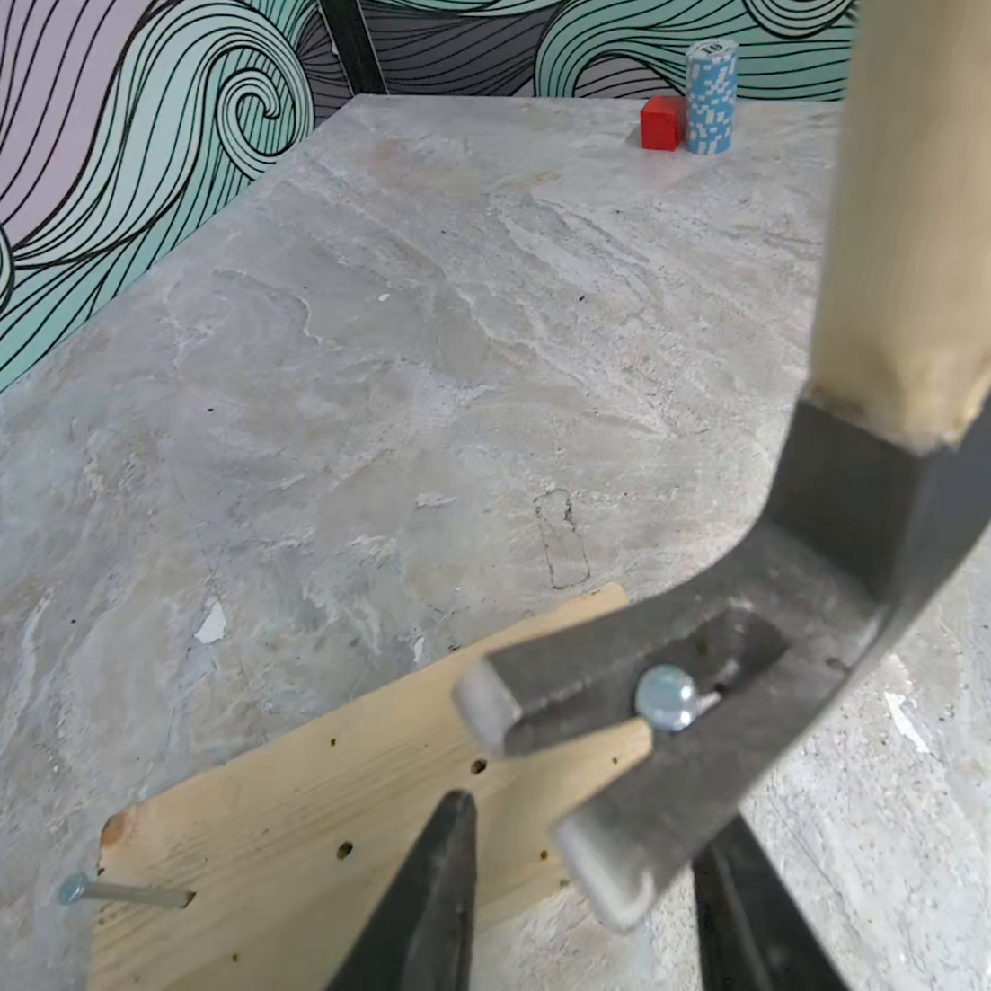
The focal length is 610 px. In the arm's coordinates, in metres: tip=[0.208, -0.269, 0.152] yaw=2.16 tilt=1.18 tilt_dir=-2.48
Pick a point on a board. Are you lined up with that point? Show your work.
Board: at (309, 809)
Going straight down, the gripper lands at: (659, 914)
Gap right in the picture ≈ -0.116 m
Gap up in the picture ≈ 0.027 m
Picture right, in the arm's axes = (cos(yaw), sin(yaw)) = (cos(2.16), sin(2.16)) = (-0.556, 0.831)
Picture up, in the arm's axes = (-sin(yaw), cos(yaw)) = (-0.831, -0.556)
Move = gap right × picture right + gap up × picture up = -0.116 × (-0.556, 0.831) + 0.027 × (-0.831, -0.556) = (0.042, -0.111) m
Goal = tip + move = (0.208, -0.269) + (0.042, -0.111) = (0.250, -0.380) m
Distance to move = √(0.042² + (-0.111)²) = 0.119 m
Lined up (within 0.02 m)? 0.119 ≥ 0.02, so no
